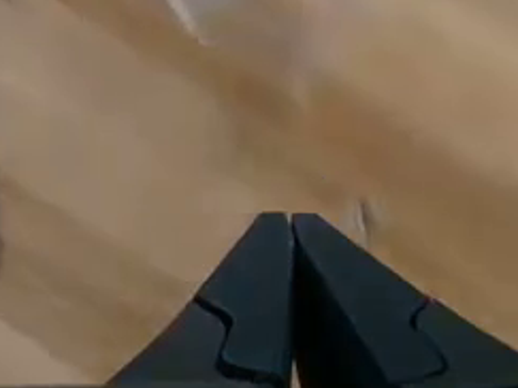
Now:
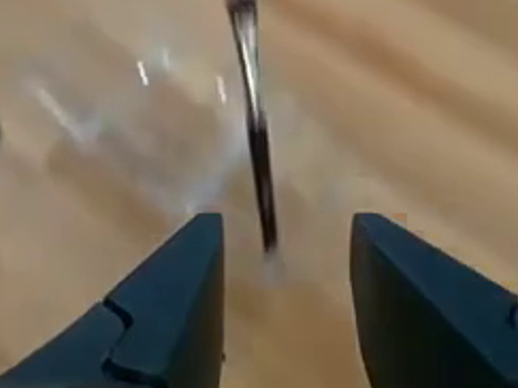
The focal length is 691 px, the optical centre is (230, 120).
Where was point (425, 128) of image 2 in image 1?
out of view
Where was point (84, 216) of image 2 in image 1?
[82, 33]
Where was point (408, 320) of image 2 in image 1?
on the gripper
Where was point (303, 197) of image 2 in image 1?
out of view
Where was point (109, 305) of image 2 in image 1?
on the gripper
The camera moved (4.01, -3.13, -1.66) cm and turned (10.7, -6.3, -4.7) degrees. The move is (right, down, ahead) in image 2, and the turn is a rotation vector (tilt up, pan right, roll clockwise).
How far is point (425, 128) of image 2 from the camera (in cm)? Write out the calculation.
Match in image 1: out of view, so can't triangulate
Depth ≈ 32.8 cm
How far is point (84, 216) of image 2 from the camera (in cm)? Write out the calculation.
Match in image 1: (82, 33)
Lens distortion: small
Corrected for the turn = (82, 33) rotated by (-10.7, 6.3, 4.7) degrees = (163, 154)
Disparity in x = 163 - 84 = 79 px
Pixels from centre = 163 - 230 = -67 px
Depth = (focal length * move right - pixels from centre * move ahead) / disparity = (691 * 4.01 - (-67) * (-1.66)) / 79 = (2770.91 - 111.22) / 79 = 2659.69 / 79 = 33.7 cm
